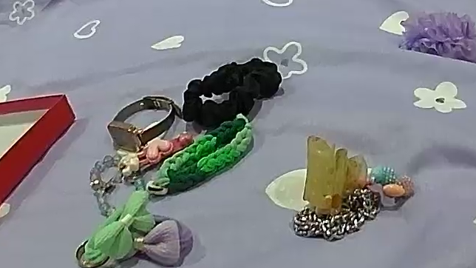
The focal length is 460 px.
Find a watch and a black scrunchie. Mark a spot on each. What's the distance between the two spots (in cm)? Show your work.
Watch: at (125, 135), depth ≈ 37.4 cm
Black scrunchie: at (256, 78), depth ≈ 35.8 cm
Difference in the image plane ≈ 11.6 cm
Depth difference = 37.4 - 35.8 = 1.6 cm
Straight-line distance = sqrt(difference in the image plane^2 + depth difference^2) = sqrt(11.6^2 + 1.6^2) = 11.7 cm
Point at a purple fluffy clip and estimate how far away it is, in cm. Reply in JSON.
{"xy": [445, 35], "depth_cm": 33.2}
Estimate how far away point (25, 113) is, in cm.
47.7
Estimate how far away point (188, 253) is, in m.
0.28
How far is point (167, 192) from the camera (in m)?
0.32
